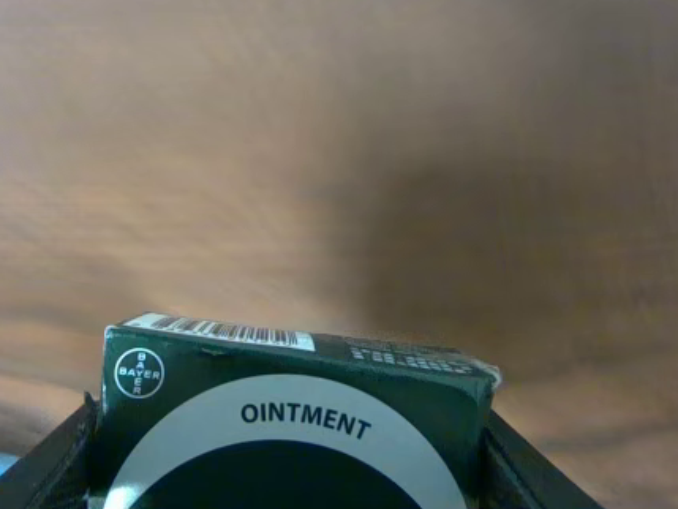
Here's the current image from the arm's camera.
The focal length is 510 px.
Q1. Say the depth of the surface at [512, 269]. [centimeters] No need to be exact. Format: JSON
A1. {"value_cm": 19}

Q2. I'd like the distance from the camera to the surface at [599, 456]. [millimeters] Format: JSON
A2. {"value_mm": 177}

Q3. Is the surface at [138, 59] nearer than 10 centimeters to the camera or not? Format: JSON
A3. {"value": false}

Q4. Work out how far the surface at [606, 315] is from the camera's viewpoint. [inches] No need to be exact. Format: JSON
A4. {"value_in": 7}

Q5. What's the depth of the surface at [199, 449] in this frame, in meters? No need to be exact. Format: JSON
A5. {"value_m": 0.07}

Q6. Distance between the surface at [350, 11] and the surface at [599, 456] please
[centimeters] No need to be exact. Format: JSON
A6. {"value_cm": 19}

